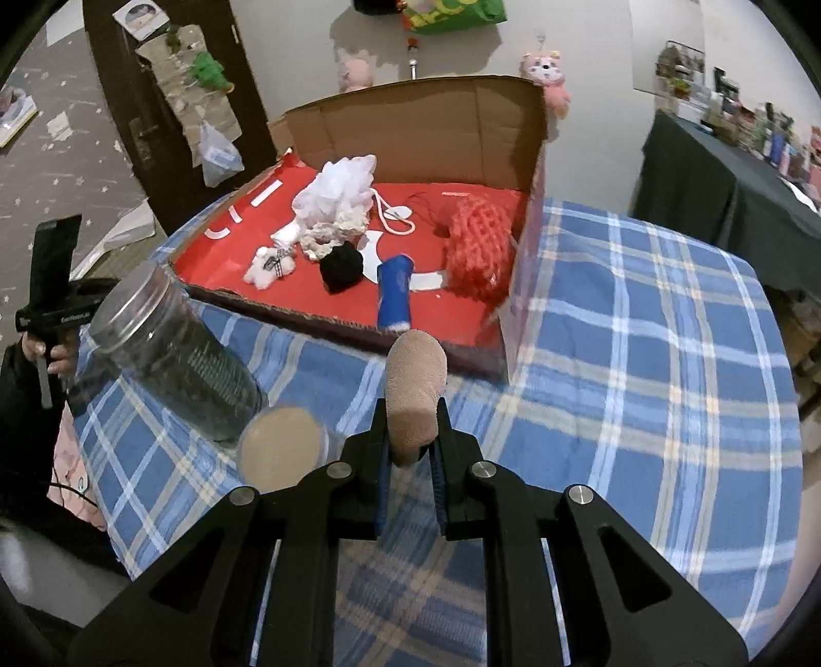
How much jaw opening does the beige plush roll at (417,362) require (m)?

0.017 metres

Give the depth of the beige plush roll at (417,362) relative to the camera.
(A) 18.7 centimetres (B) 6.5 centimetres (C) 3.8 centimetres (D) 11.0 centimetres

(D)

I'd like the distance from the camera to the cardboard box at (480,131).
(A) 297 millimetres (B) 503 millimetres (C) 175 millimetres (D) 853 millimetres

(A)

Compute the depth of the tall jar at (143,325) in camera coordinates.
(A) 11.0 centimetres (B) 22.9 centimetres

(A)

